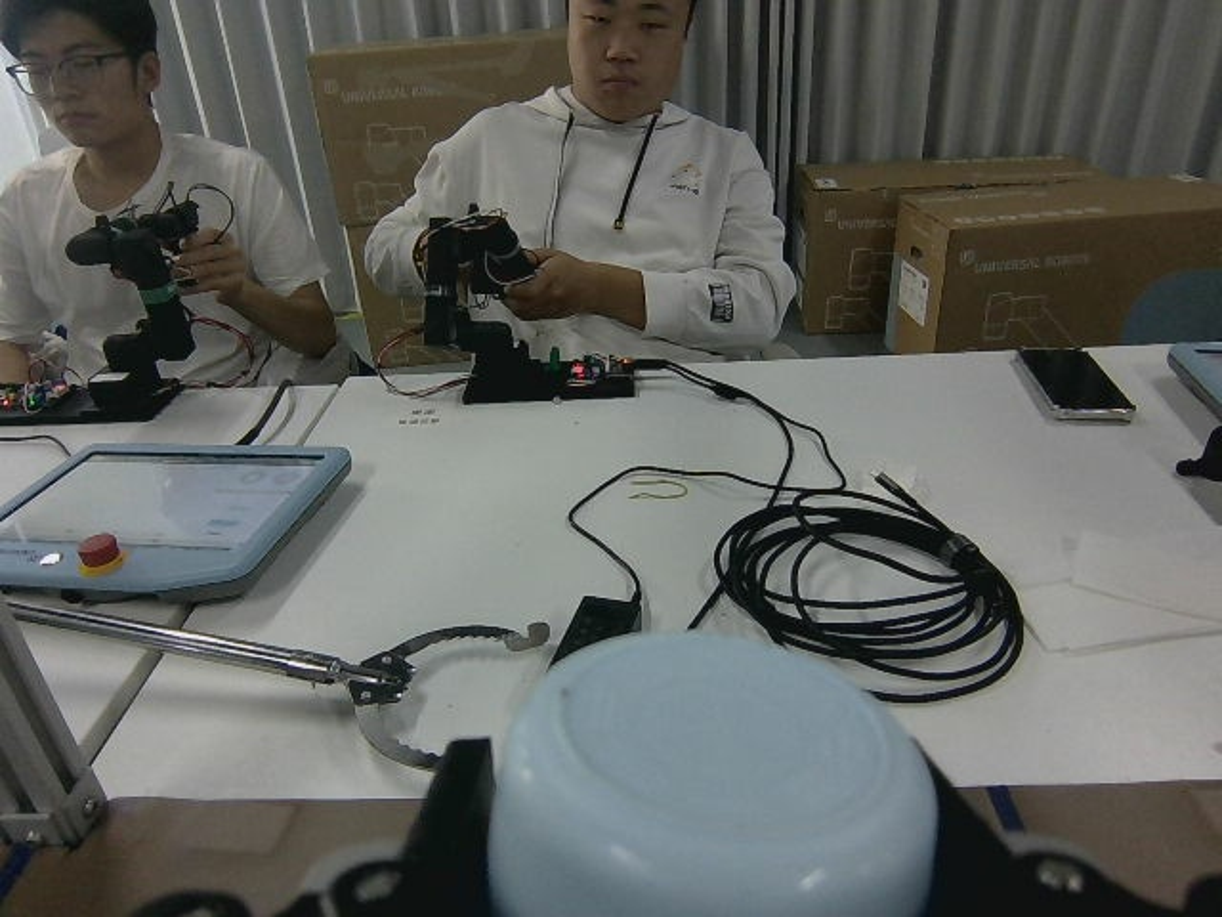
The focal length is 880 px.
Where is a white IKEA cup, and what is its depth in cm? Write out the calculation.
Pixel: (701, 774)
Opposite edges: (499, 775), (928, 775)
Size in pixels = 928 - 499 = 429 px
Physical size ≈ 5.9 cm
Depth = focal length * physical size / size in pixels = 880 * 5.9 / 429 = 12.1 cm
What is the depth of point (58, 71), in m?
1.189
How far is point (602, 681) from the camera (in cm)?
13.2
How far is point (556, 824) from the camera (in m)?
0.110
